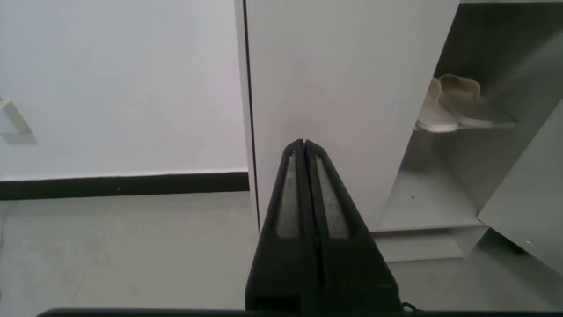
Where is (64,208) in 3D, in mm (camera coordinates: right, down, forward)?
(-595, 128, 786)

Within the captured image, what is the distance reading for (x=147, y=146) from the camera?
727 millimetres

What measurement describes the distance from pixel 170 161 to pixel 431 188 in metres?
0.660

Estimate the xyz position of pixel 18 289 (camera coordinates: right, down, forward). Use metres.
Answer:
(-0.582, 0.282, 0.634)

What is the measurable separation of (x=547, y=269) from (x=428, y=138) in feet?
1.355

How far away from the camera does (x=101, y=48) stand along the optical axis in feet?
1.884

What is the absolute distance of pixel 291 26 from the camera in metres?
0.310

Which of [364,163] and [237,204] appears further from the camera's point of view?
[237,204]

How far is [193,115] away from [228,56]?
16.7 cm

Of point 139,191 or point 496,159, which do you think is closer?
point 496,159

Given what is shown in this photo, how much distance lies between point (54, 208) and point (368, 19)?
90.7 cm

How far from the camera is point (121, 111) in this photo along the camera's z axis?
2.177 feet

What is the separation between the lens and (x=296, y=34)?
1.038 ft

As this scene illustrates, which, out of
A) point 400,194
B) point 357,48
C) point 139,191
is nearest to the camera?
point 357,48

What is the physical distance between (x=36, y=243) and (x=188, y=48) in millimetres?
621

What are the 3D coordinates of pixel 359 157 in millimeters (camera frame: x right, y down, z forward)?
(122, -7, 447)

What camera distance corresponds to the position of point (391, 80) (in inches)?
14.48

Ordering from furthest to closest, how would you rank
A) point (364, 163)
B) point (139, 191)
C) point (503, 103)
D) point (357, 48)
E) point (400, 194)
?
1. point (139, 191)
2. point (400, 194)
3. point (503, 103)
4. point (364, 163)
5. point (357, 48)

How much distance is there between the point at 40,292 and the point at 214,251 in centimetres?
38.1

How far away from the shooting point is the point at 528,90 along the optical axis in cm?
50.1

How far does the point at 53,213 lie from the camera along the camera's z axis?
0.773 meters

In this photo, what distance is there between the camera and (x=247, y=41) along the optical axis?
312 millimetres

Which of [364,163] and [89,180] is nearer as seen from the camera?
[364,163]
